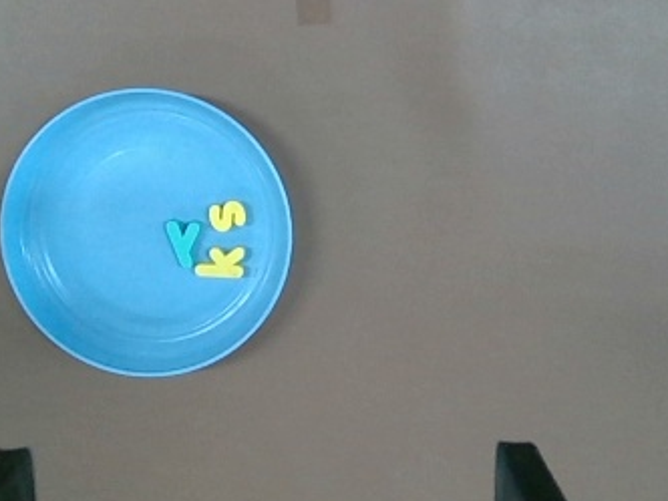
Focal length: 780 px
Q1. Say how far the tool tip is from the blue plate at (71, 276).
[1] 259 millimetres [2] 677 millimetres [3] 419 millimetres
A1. 3

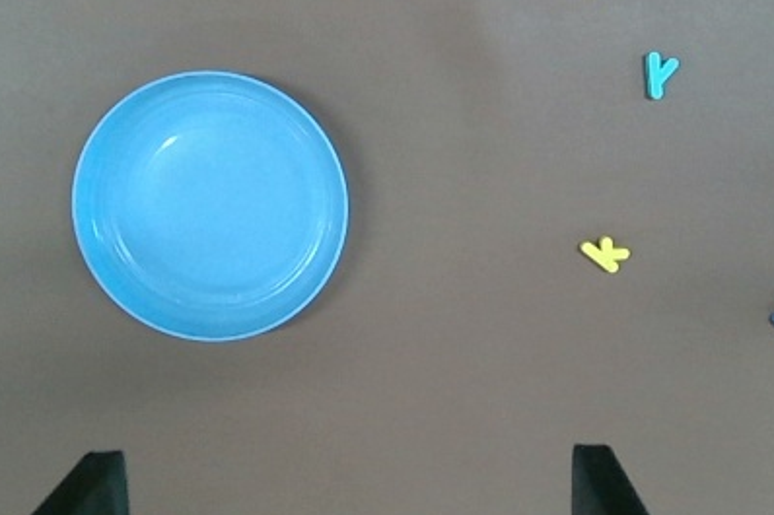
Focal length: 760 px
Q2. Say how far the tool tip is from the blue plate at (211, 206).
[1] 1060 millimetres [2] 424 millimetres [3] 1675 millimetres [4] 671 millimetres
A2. 2

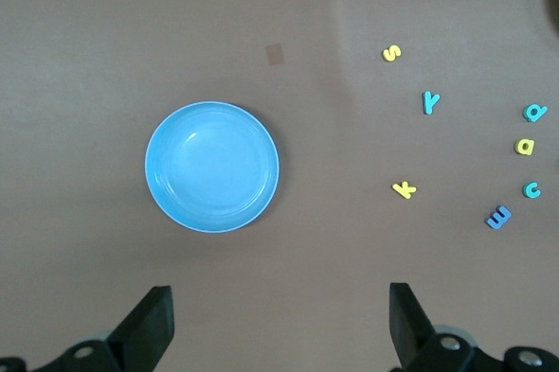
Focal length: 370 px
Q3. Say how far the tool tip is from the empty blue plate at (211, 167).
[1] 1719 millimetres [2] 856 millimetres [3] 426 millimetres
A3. 3

